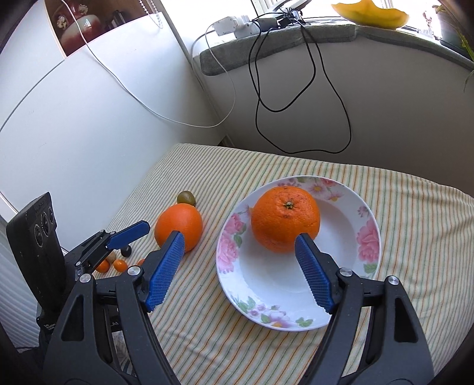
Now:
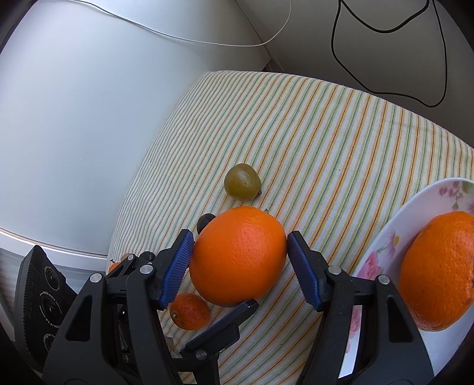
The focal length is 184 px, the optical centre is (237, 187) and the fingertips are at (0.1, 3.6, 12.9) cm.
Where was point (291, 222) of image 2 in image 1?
[208, 217]
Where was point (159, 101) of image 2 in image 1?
[145, 159]
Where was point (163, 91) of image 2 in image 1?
[149, 152]
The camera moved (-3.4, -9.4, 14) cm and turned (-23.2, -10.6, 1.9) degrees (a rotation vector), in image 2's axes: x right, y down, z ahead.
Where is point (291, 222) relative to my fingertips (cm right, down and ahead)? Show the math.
Match in image 1: (208, 217)
Lens distortion: small
Without the rotation = (208, 217) rotated by (23.2, 10.6, -1.9) degrees = (242, 142)
Disparity in y = 142 − 222 = -80 px
Pixels from centre = 142 − 187 = -45 px
Depth = (focal length × move down − pixels from centre × move ahead) / disparity = (184 × (-9.4) − (-45) × 14) / (-80) = (-1729.6 − (-630)) / (-80) = -1099.6 / (-80) = 13.7 cm
Right of the camera ≈ 4.2 cm
Down from the camera ≈ 2.7 cm
From the fingertips = (right, down, depth) − fingertips = (4.2, 2.7, 13.7) − (0.1, 3.6, 12.9) = (4.1, -0.9, 0.8) cm
If I closed now, would that point be between the fingertips? maybe
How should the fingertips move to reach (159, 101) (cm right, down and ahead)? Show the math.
Match in image 1: (145, 159)
Lens distortion: too large to triangulate
Estimated depth ≈ 26.4 cm
Right of the camera ≈ -13.1 cm
Down from the camera ≈ -14.4 cm
From the fingertips = (right, down, depth) − fingertips = (-13.1, -14.4, 26.4) − (0.1, 3.6, 12.9) = (-13.2, -18.0, 13.5) cm
If I closed now, would that point be between the fingertips? no
